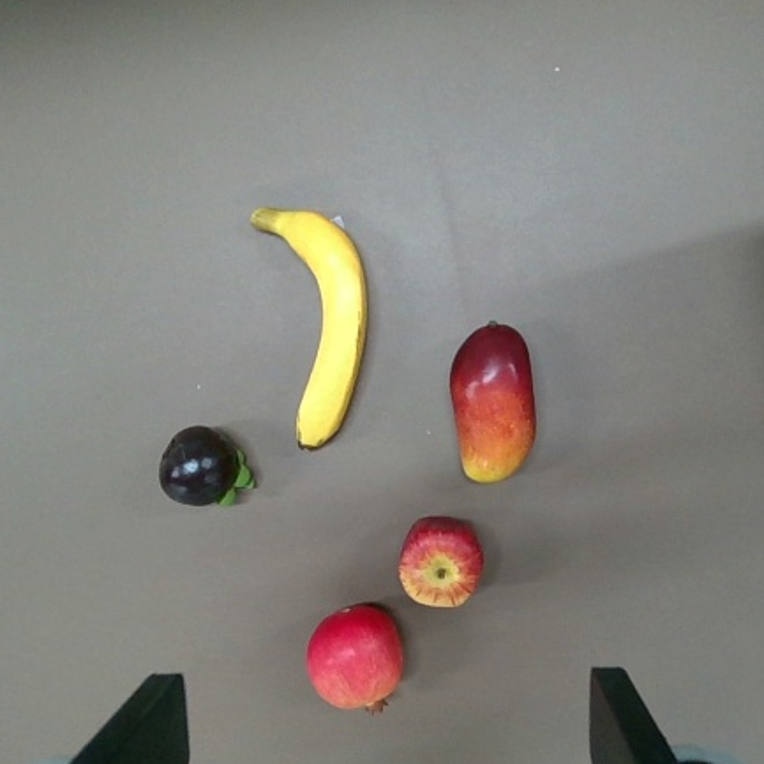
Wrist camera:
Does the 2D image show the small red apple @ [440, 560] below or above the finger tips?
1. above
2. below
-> 1
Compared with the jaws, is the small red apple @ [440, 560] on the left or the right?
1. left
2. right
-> 2
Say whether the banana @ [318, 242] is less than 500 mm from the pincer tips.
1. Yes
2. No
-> 1
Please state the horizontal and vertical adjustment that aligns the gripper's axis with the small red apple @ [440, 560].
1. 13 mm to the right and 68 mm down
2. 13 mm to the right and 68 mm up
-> 1
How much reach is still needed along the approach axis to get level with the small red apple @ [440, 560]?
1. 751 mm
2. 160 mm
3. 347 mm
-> 3
